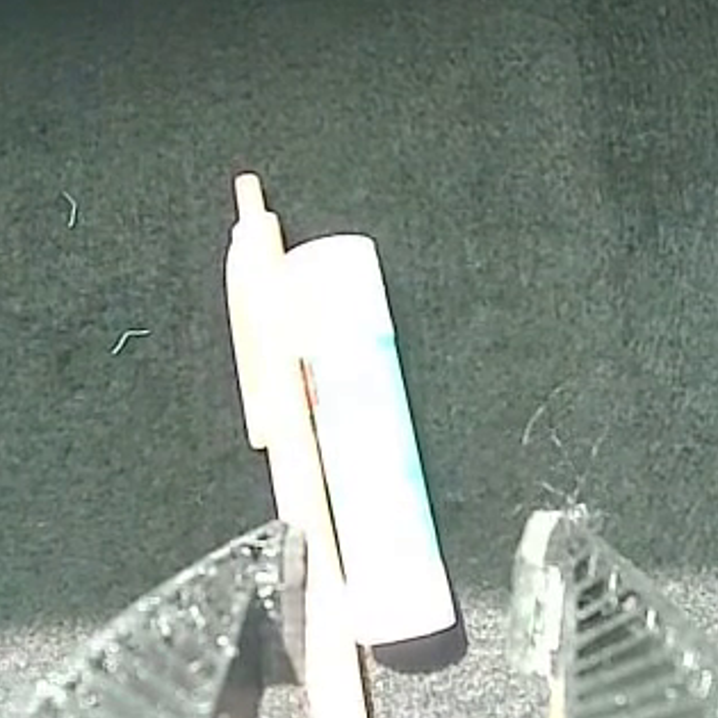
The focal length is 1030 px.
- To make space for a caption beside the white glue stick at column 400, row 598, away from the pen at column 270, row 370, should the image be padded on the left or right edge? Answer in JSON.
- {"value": "right"}
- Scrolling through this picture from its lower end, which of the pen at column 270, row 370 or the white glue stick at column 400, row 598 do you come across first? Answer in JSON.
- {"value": "the white glue stick"}
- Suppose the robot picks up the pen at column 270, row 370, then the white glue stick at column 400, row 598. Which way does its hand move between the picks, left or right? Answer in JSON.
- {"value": "right"}
